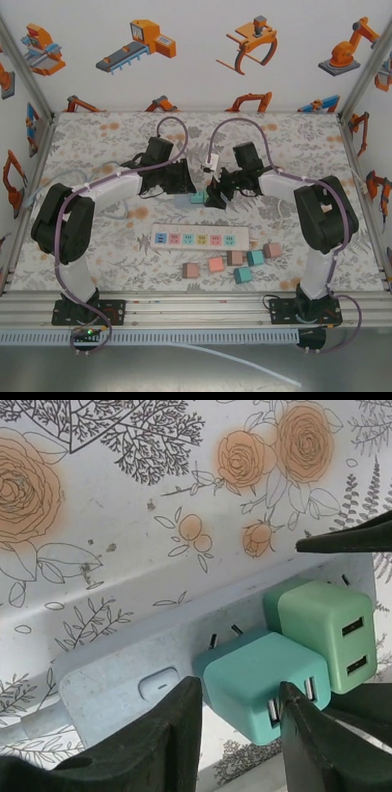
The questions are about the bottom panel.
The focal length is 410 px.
[request] sideways offset the light green plug located at 322,631 vs gripper
[reply] About 3.3 cm right.
[request] Is the separation between the socket located at 126,682 and the tool tip below 2 cm? (yes/no)
[reply] No.
[request] How far off are the gripper fingertips from the teal plug located at 245,672?
[reply] roughly 1.2 cm
[request] How far does the hand have to reach forward to get level with the light green plug located at 322,631?
[reply] Still 2.3 cm.
